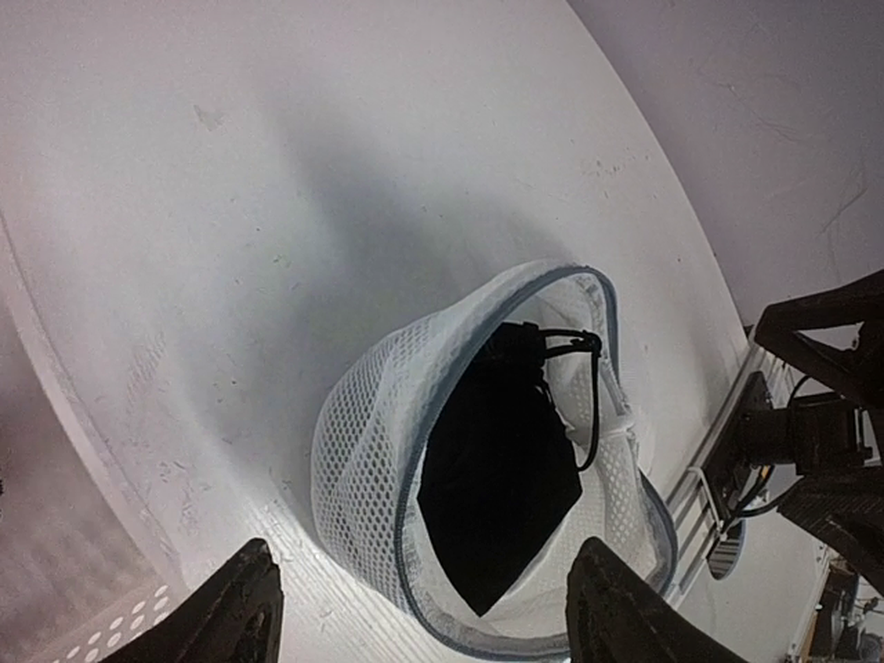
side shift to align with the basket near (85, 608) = 0.17 metres left.
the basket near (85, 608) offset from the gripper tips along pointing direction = 0.02 metres.
